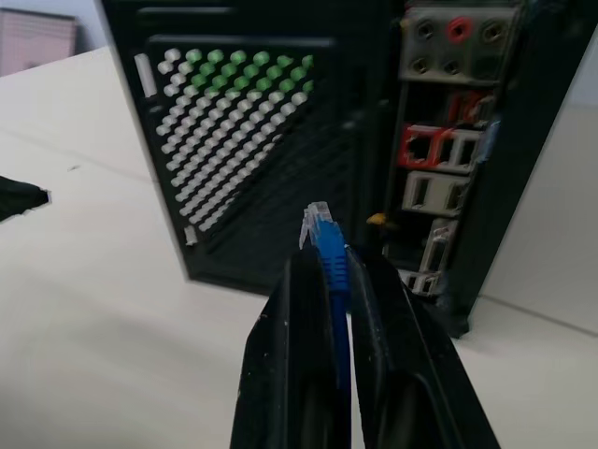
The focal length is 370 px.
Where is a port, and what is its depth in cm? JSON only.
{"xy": [420, 192], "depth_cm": 17.4}
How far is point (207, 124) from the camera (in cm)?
18.2
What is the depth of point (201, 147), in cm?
19.1
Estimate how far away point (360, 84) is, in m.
0.150
